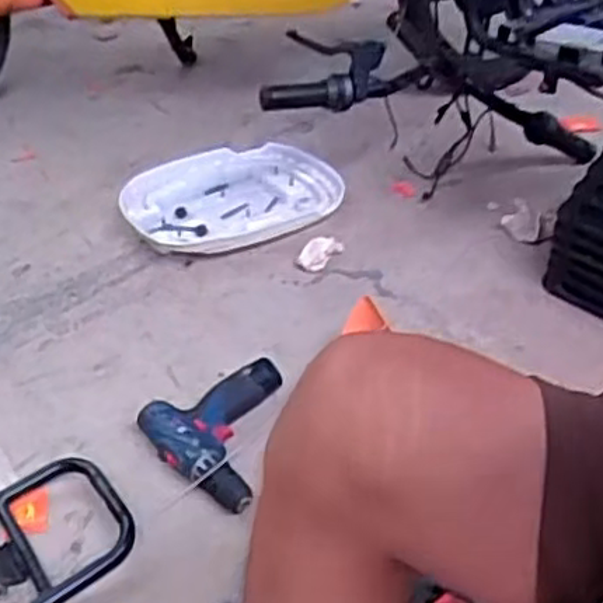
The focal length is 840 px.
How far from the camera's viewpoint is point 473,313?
1.24m

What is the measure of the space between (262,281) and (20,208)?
0.49 meters

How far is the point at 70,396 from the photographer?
3.544ft

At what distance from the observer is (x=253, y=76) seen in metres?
2.26

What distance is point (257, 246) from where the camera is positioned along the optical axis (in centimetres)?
136.6

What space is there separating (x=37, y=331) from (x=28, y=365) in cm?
7.2

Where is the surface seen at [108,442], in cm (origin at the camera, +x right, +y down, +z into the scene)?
(-24.1, 17.5, 102.0)

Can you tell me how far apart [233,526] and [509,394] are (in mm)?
543

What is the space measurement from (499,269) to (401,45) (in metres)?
0.43

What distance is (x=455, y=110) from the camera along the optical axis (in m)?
1.57

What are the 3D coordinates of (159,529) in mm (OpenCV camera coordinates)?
(-158, 252, 898)

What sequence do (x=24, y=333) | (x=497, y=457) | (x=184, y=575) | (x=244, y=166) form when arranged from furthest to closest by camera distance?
(x=244, y=166), (x=24, y=333), (x=184, y=575), (x=497, y=457)

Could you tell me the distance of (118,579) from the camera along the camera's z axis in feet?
2.75

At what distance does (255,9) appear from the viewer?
184.4 centimetres

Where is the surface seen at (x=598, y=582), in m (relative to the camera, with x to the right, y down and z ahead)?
(0.143, 0.137, 0.408)

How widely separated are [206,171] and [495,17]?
2.414 ft

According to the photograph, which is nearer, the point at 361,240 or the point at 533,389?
the point at 533,389

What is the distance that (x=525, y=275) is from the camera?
132.5cm

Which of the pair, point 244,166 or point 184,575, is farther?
point 244,166

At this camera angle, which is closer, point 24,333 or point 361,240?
point 24,333

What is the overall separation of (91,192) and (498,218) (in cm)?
71.0

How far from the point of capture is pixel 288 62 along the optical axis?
2.17 metres

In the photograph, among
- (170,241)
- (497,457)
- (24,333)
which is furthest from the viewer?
(170,241)
